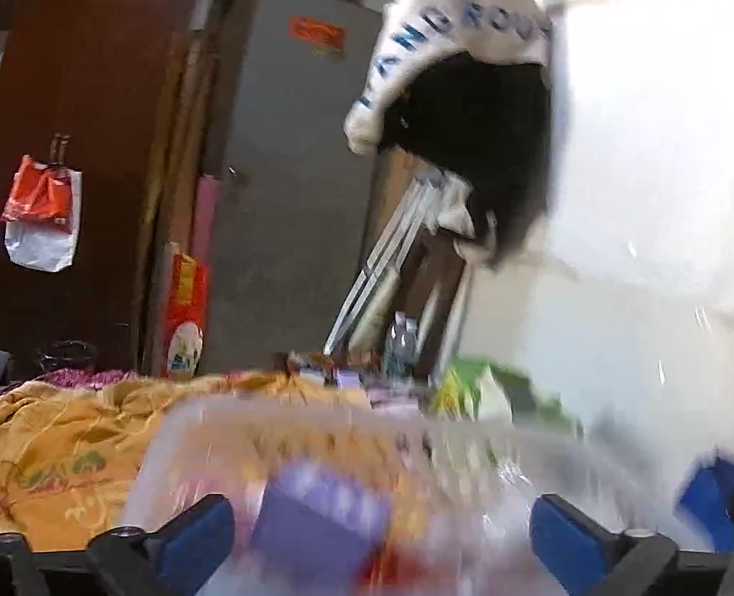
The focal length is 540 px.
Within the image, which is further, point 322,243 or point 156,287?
point 322,243

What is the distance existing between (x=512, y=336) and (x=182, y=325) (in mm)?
1618

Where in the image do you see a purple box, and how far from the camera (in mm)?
[320, 525], 220 mm

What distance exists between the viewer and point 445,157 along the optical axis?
125.7 cm

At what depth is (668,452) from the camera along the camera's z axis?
31.82 inches

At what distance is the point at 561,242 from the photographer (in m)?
1.21

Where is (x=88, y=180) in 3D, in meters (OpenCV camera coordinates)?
(-1.155, -0.525, 2.025)

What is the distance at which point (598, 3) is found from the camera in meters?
1.12

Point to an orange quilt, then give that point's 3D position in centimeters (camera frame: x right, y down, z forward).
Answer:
[41,458], at (-60.4, 27.2, 83.5)

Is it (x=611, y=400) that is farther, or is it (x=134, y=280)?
(x=134, y=280)

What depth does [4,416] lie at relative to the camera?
0.93 m

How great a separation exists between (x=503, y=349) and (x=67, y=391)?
42.73 inches

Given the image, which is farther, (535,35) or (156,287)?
(156,287)

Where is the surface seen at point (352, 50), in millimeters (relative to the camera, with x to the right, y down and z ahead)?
(-76, -1237, 2502)

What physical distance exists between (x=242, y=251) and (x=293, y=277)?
0.944 feet

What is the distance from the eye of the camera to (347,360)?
1.85 meters

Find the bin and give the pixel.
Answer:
(352, 482)

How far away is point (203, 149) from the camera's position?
8.215 feet

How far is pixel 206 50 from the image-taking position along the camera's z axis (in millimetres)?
2426

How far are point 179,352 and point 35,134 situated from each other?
121.5 cm
